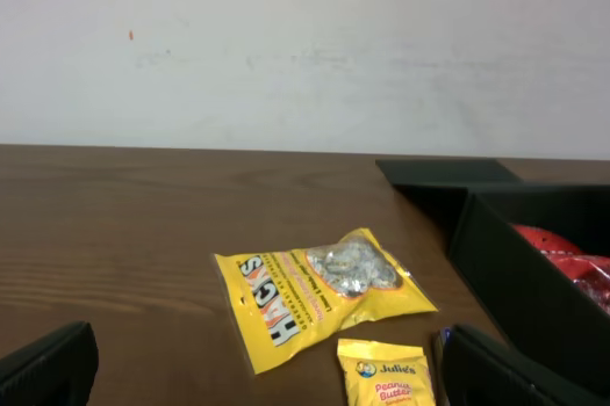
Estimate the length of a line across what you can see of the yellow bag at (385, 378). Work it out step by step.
Actual span ~ 5.5 cm
Edges: (345, 378), (430, 378)
Span in pixels = 430 - 345 = 85 px
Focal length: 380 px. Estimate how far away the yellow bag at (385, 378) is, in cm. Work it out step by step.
Distance from the camera = focal length * actual span / span in pixels = 380 * 5.5 / 85 = 24.6 cm
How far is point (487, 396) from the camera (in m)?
0.08
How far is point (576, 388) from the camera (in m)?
0.06
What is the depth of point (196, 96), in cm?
59.3
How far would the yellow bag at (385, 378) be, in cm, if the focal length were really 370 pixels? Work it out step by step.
Distance from the camera = focal length * actual span / span in pixels = 370 * 5.5 / 85 = 23.9 cm
